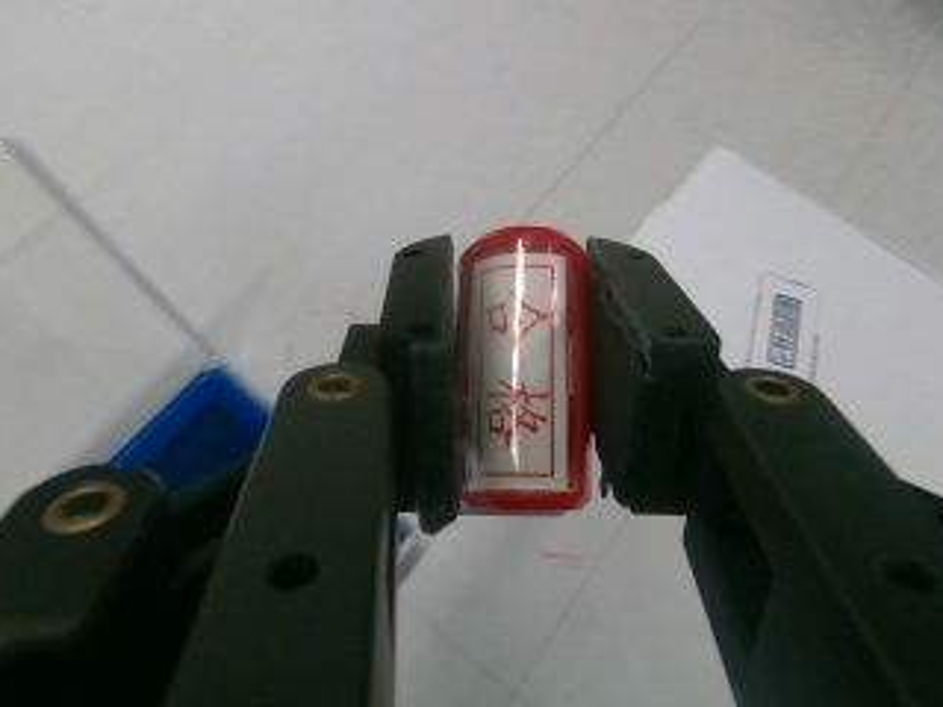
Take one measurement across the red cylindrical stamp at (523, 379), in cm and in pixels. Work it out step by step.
Actual size ~ 4.6 cm
Edges: (523, 228), (523, 511)
Apparent size = 511 - 228 = 283 px
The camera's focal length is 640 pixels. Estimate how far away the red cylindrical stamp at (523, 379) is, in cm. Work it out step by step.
Depth = focal length * actual size / apparent size = 640 * 4.6 / 283 = 10.4 cm
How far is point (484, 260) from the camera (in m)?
0.108
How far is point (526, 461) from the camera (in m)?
0.101
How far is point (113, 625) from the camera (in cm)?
5.3
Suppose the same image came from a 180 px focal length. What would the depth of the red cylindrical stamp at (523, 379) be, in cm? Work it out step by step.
Depth = focal length * actual size / apparent size = 180 * 4.6 / 283 = 2.9 cm
